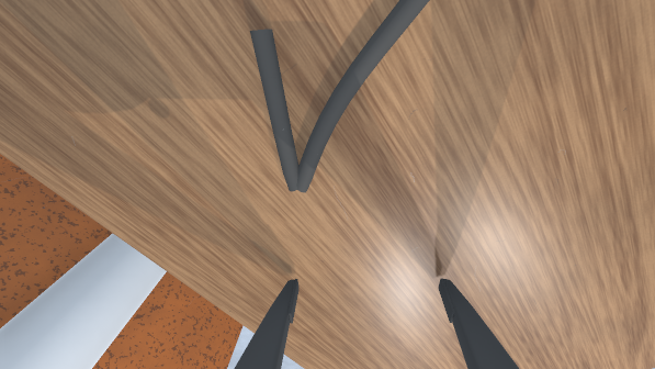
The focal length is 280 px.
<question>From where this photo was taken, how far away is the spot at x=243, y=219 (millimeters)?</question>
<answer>132 mm</answer>
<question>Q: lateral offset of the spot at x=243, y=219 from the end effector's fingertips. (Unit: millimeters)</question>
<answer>Left by 60 mm</answer>
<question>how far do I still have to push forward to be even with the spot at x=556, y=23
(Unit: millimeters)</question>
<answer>5 mm</answer>
